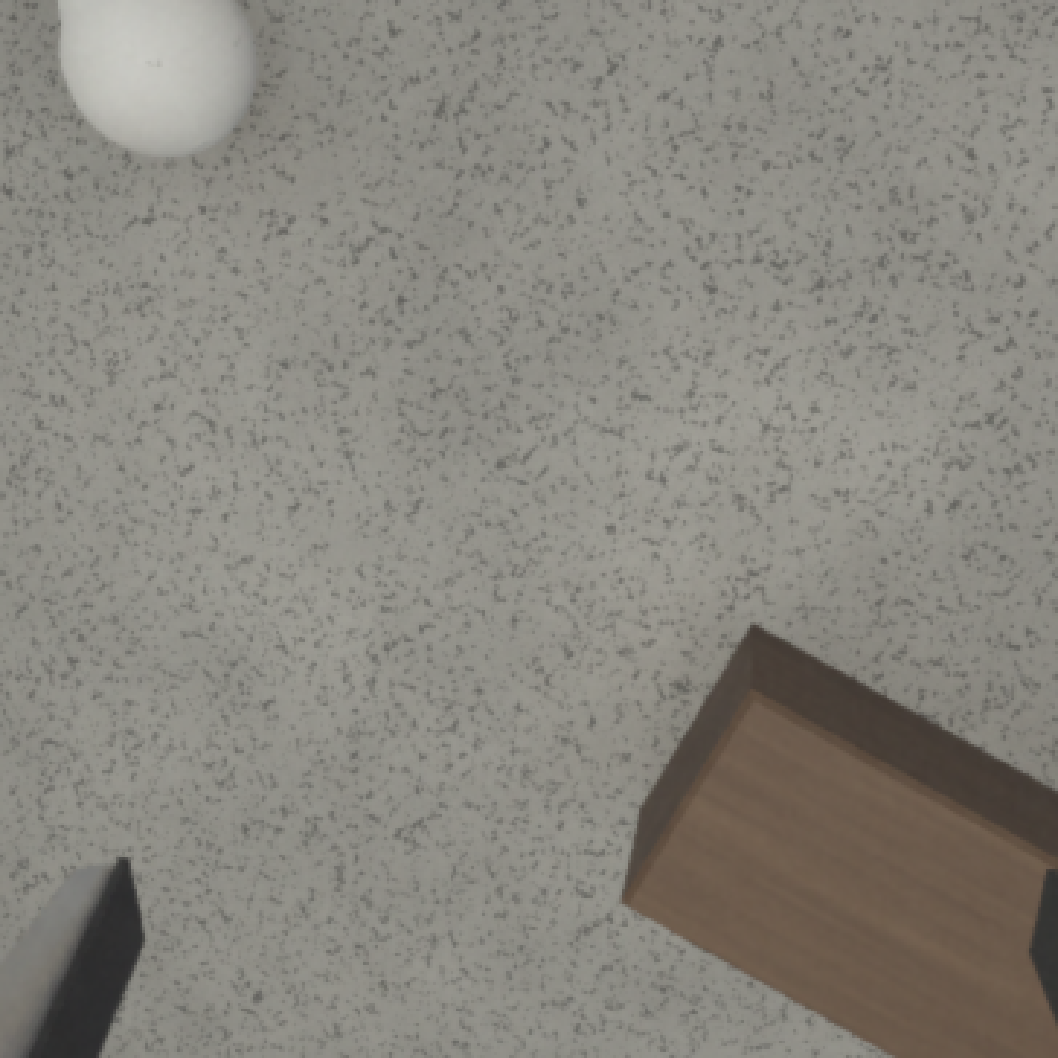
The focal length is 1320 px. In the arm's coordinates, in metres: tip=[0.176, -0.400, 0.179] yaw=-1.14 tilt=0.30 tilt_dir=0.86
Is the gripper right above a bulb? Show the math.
Bulb: pixel (132, 7)
Where the gripper would land: (670, 578)
Offset right in the picture ≈ -0.079 m
Offset up in the picture ≈ 0.091 m
Picture right, in the arm's axes = (cos(yaw), sin(yaw)) = (cos(-1.14), sin(-1.14)) = (0.418, -0.909)
Picture up, in the arm's axes = (-sin(yaw), cos(yaw)) = (0.909, 0.418)
Move = offset right · picture right + offset up · picture up = -0.079 · (0.418, -0.909) + 0.091 · (0.909, 0.418) = (0.050, 0.110) m
New position = tip + move = (0.176, -0.400) + (0.050, 0.110) = (0.226, -0.290) m
Distance to move = √(0.050² + 0.110²) = 0.121 m
Lined up (within 0.02 m)? 0.121 ≥ 0.02, so no
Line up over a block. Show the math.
Block: pixel (940, 896)
Where the gripper would land: (670, 578)
Offset right in the picture ≈ 0.042 m
Offset up in the picture ≈ -0.037 m
Picture right, in the arm's axes = (cos(yaw), sin(yaw)) = (cos(-1.14), sin(-1.14)) = (0.418, -0.909)
Picture up, in the arm's axes = (-sin(yaw), cos(yaw)) = (0.909, 0.418)
Move = offset right · picture right + offset up · picture up = 0.042 · (0.418, -0.909) + (-0.037) · (0.909, 0.418) = (-0.016, -0.054) m
New position = tip + move = (0.176, -0.400) + (-0.016, -0.054) = (0.160, -0.454) m
Distance to move = √((-0.016)² + (-0.054)²) = 0.056 m
Lined up before the move (within 0.02 m)? 0.056 ≥ 0.02, so no
